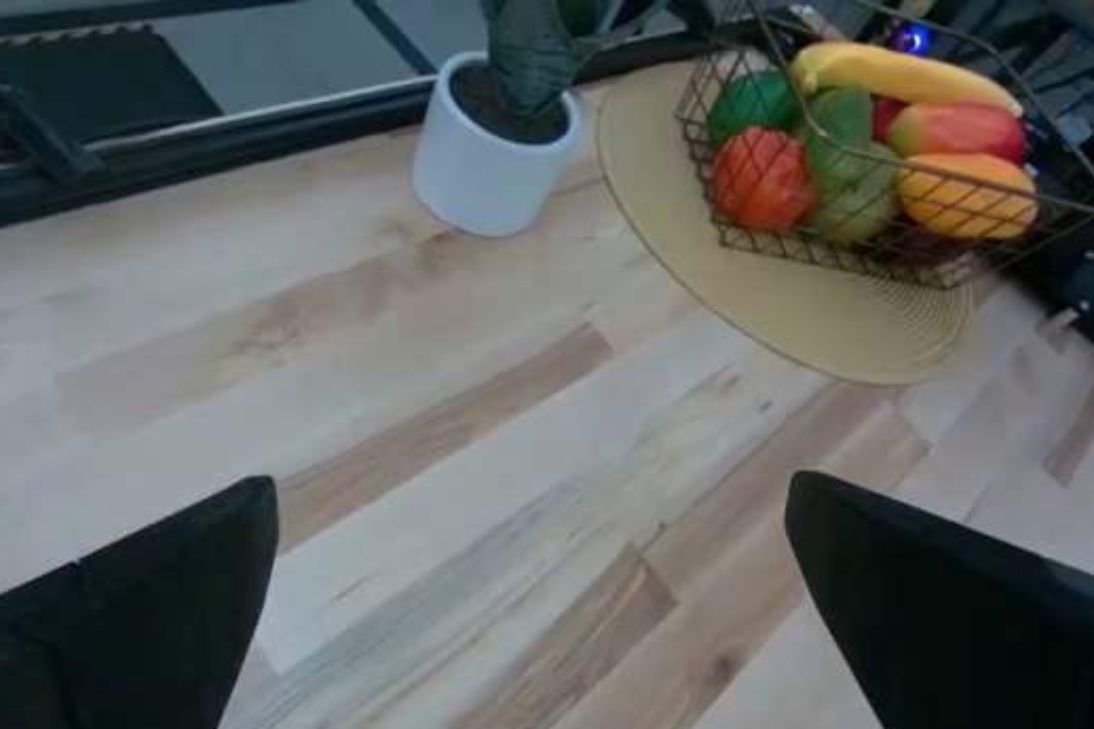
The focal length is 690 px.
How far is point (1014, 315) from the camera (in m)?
0.62
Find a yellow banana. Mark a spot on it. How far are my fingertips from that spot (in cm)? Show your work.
Where the fingertips would meet: at (534, 507), depth ≈ 11.0 cm
Yellow banana: at (909, 77), depth ≈ 53.8 cm
Ahead = object depth − fingertip depth = 53.8 − 11.0 = 42.8 cm
Right of the fingertips ≈ 33.8 cm
Down from the fingertips ≈ -26.6 cm
Straight-line distance = √(ahead² + right² + down²) = √(42.8² + 33.8² + (-26.6)²) = 60.7 cm
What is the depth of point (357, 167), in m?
0.46
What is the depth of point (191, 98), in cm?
164.6
